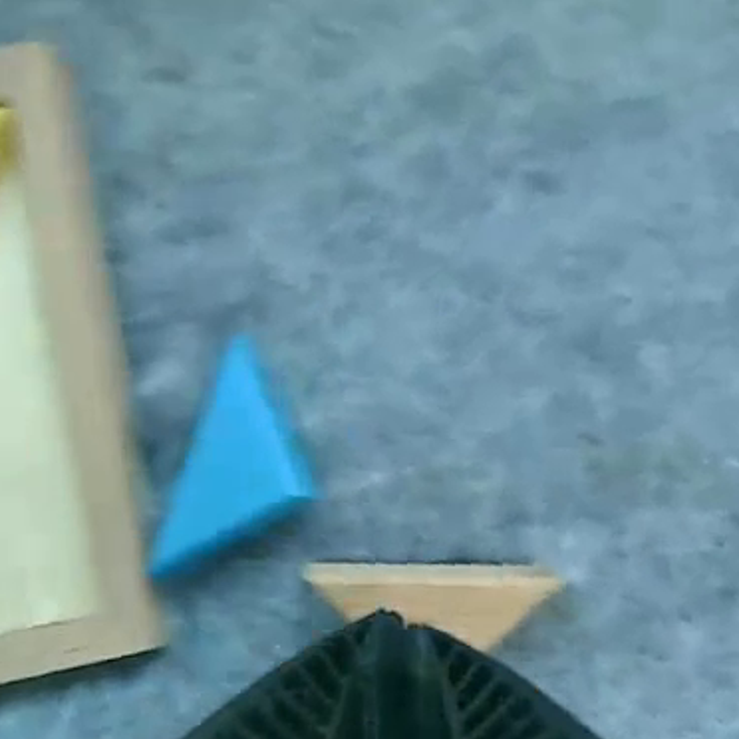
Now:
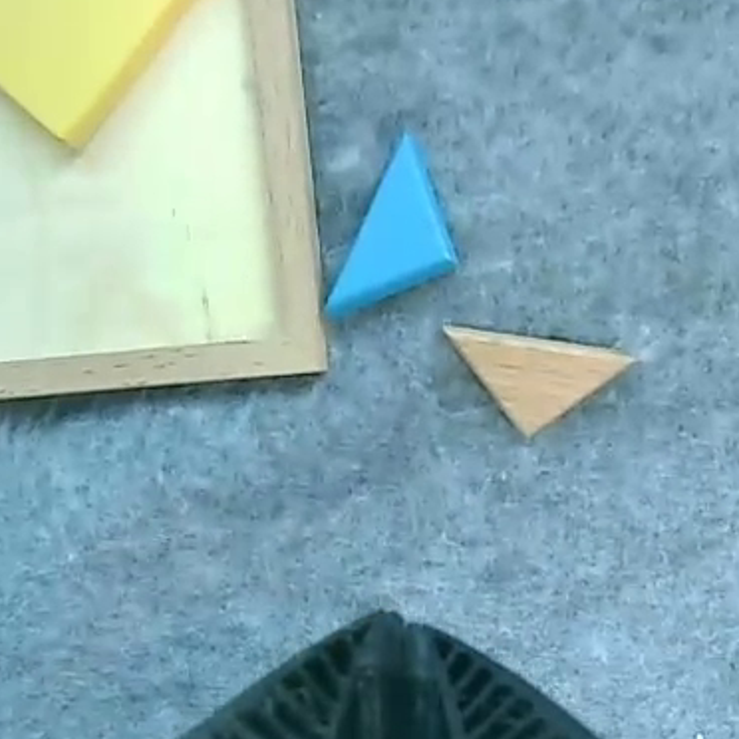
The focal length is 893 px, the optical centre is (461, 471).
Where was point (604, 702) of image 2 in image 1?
out of view
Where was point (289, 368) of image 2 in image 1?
[115, 650]
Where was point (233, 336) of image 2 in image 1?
[40, 620]
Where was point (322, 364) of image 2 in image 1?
[158, 639]
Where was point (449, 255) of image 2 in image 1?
[304, 474]
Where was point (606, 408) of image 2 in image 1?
[537, 640]
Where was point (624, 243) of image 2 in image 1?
[527, 429]
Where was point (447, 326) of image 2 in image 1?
[313, 566]
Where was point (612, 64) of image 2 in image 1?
[482, 213]
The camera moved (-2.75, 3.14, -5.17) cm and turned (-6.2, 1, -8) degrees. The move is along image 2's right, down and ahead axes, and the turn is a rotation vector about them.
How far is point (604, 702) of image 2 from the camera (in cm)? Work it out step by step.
In image 1: out of view, so can't triangulate
Depth by eye ~ 23.4 cm
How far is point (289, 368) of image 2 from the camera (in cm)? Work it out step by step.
In image 1: (115, 650)
Lens distortion: small
Without the rotation = (115, 650) rotated by (6.2, -1, 8) degrees = (87, 502)
Disparity in x = 87 - 289 = -202 px
Pixels from centre = 87 - 461 = -374 px
Depth = (focal length * move right - pixels from centre * move ahead) / disparity = (893 * (-2.75) - (-374) * (-5.17)) / (-202) = (-2455.75 - 1933.58) / (-202) = -4389.33 / (-202) = 21.7 cm
